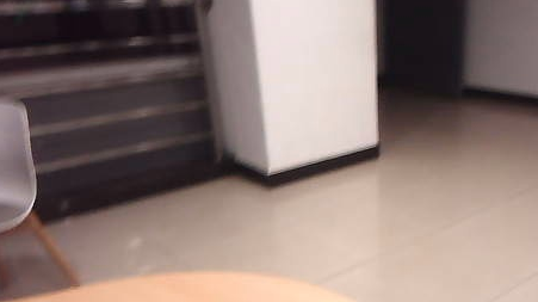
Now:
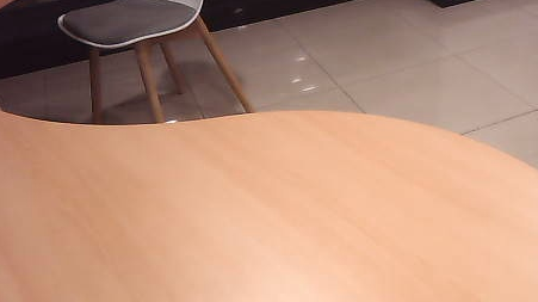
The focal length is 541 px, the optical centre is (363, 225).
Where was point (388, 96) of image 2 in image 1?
[227, 267]
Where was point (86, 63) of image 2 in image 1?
out of view
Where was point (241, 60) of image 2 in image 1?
[73, 249]
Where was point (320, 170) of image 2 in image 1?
out of view
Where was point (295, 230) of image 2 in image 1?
out of view
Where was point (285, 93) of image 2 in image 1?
[123, 276]
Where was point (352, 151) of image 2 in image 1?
[194, 300]
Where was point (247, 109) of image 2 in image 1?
hidden
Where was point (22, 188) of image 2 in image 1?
out of view
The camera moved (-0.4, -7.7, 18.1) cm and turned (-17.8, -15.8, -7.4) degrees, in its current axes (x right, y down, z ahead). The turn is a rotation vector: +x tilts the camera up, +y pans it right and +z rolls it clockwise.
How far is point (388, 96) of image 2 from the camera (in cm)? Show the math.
Match in image 1: (227, 267)
Lens distortion: small
With the camera's turn undone = (227, 267) rotated by (17.8, 15.8, 7.4) degrees = (385, 89)
Parallax in y = 89 − 96 = -7 px, too small to triangulate
Depth ≈ 227.3 cm
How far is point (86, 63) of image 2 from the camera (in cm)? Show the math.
Match in image 1: out of view, so can't triangulate
Depth ≈ 264.5 cm
